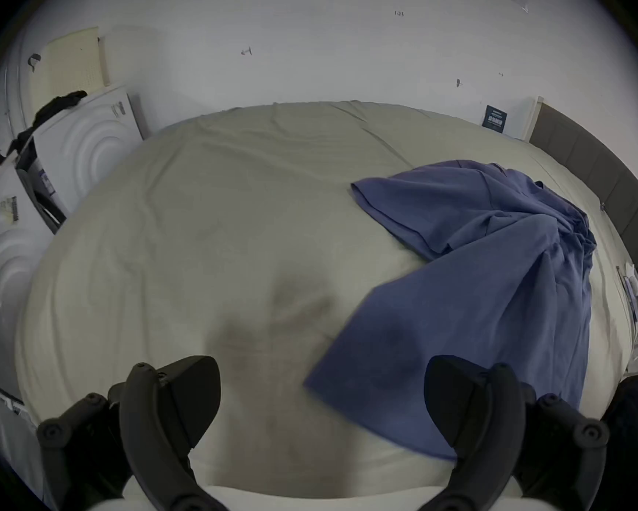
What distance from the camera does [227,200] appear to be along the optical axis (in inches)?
9.64

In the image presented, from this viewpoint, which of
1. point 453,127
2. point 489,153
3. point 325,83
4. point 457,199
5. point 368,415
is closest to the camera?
point 368,415

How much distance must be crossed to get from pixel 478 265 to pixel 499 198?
16.3cm

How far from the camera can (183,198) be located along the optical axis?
0.834ft

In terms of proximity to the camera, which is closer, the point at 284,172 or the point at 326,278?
the point at 326,278

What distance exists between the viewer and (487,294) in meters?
0.136

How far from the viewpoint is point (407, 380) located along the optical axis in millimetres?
115

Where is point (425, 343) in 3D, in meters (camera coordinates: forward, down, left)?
(0.128, 0.062, -0.076)

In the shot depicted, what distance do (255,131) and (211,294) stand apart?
417 millimetres

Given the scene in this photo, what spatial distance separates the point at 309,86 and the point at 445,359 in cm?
102.6

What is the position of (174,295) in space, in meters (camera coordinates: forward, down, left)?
(0.161, 0.036, 0.133)

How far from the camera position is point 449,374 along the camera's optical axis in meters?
0.066

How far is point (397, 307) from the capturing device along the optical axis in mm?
147

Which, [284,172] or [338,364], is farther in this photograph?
[284,172]

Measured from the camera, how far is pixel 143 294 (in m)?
0.161

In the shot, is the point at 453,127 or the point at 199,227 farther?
the point at 453,127

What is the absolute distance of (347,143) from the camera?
0.351 m

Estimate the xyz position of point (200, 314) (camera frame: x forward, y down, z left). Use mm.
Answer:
(151, 48, 98)

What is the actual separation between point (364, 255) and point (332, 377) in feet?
0.353

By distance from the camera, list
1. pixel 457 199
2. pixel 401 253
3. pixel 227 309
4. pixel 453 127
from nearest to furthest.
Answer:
pixel 227 309 → pixel 401 253 → pixel 457 199 → pixel 453 127

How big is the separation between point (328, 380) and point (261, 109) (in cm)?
81.2

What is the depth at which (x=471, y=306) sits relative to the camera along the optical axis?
0.440ft

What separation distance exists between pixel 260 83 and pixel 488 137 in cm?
96.5
